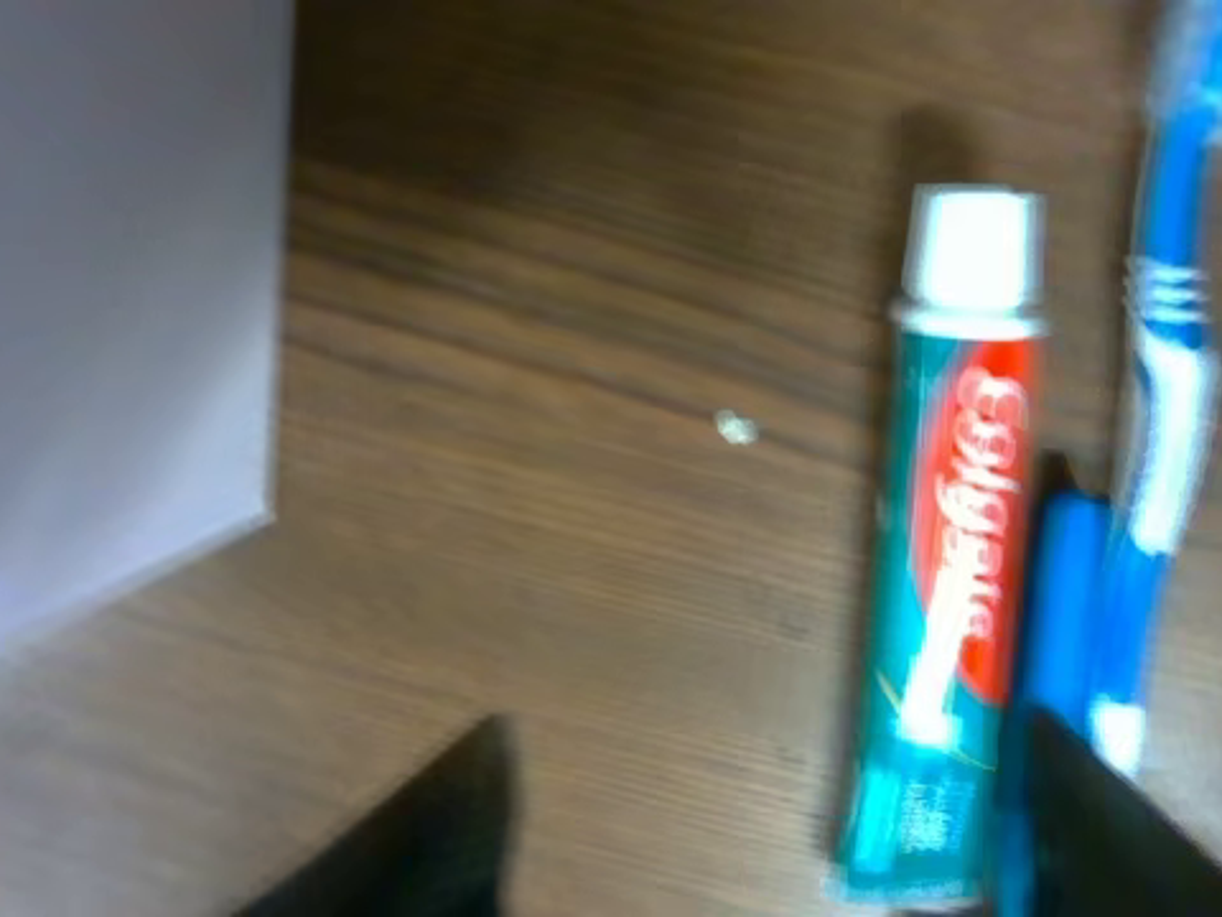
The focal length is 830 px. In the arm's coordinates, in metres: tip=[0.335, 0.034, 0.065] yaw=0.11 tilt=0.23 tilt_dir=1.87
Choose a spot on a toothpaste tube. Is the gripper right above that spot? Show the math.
Toothpaste tube: pixel (910, 857)
Where the gripper would land: (749, 553)
Error right in the image ~ 0.033 m
Error up in the image ~ -0.059 m
Image right, in the arm's axes = (cos(yaw), sin(yaw)) = (cos(0.11), sin(0.11)) = (0.994, 0.110)
Image up, in the arm's axes = (-sin(yaw), cos(yaw)) = (-0.110, 0.994)
Move = error right * image right + error up * image up = 0.033 * (0.994, 0.110) + (-0.059) * (-0.110, 0.994) = (0.039, -0.055) m
Target = tip + move = (0.335, 0.034) + (0.039, -0.055) = (0.374, -0.021) m
Distance to move = sqrt(0.039**2 + (-0.055)**2) = 0.067 m
Lined up (within 0.02 m)? 0.067 >= 0.02, so no
